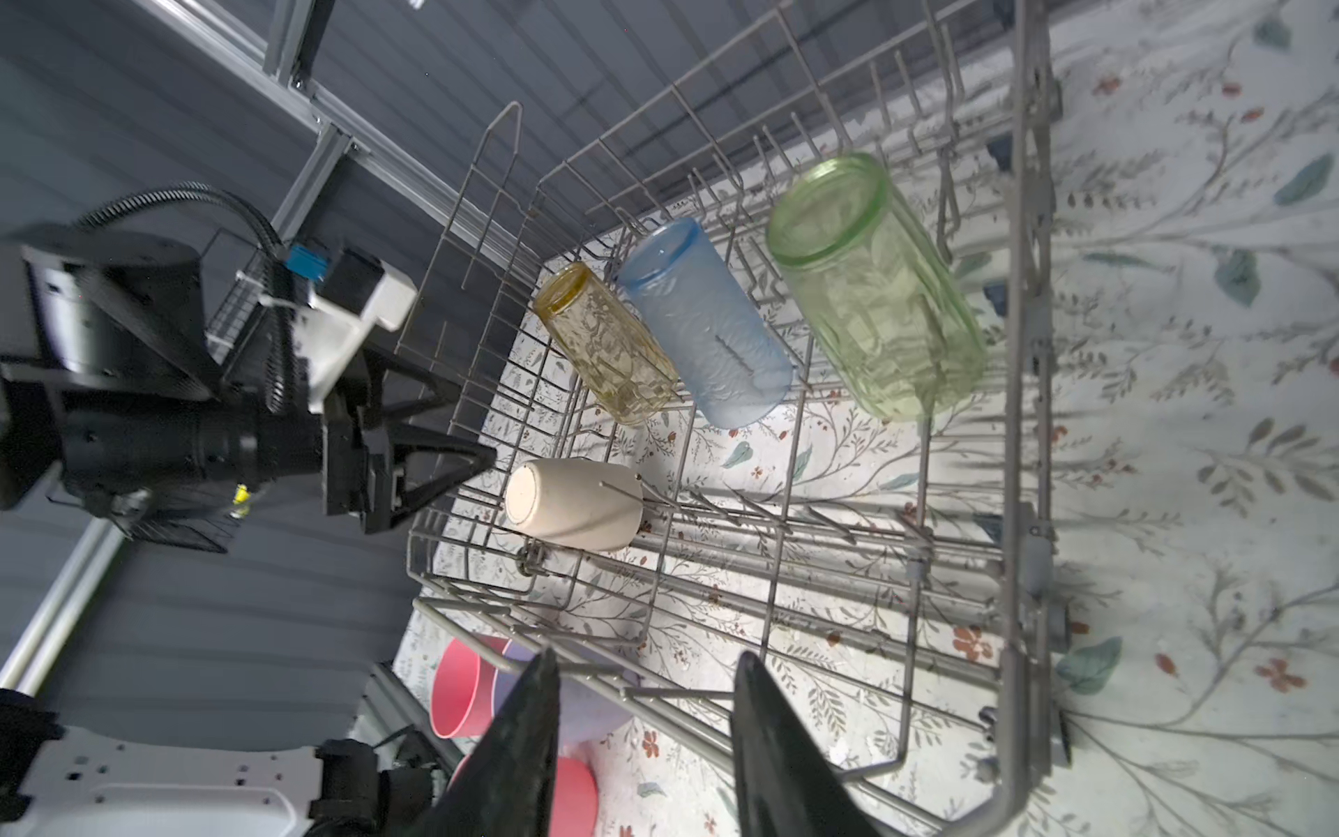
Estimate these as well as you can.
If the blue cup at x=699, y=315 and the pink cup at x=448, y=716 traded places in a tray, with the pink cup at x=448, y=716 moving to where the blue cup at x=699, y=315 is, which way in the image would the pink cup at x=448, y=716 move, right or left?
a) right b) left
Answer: a
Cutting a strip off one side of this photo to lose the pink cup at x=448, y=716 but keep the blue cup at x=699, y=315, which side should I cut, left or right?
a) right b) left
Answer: b
